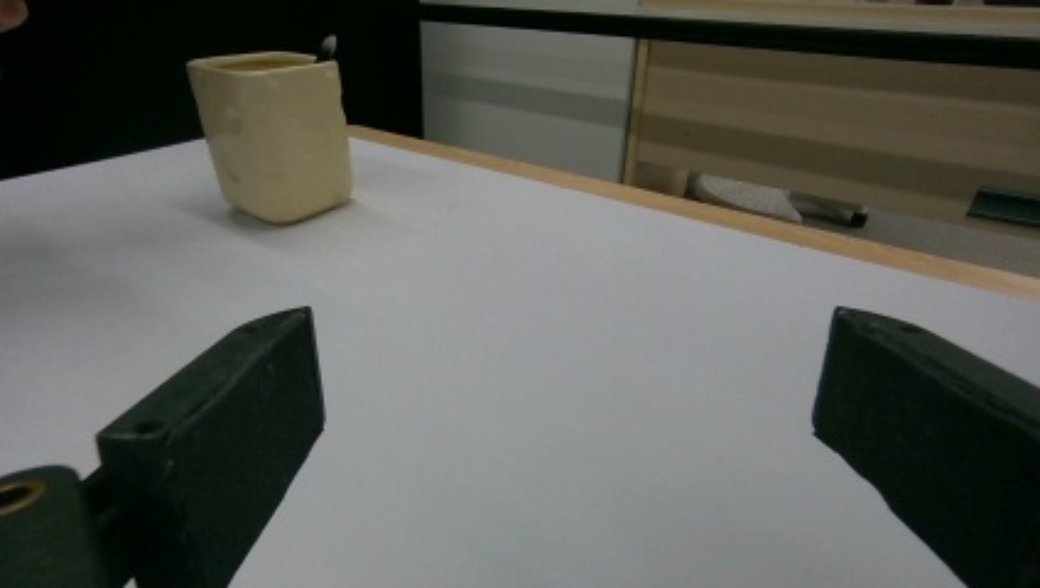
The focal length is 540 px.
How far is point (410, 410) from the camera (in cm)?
23.4
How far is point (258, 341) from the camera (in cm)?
7.5
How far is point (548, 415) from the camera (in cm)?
23.2
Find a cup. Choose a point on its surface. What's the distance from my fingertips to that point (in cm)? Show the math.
Where the fingertips would meet: at (561, 324), depth ≈ 11.2 cm
Cup: at (273, 116), depth ≈ 35.6 cm
Forward = object depth − fingertip depth = 35.6 − 11.2 = 24.4 cm
Right of the fingertips ≈ -17.3 cm
Down from the fingertips ≈ -12.6 cm
Distance = √(forward² + right² + down²) = √(24.4² + (-17.3)² + (-12.6)²) = 32.5 cm
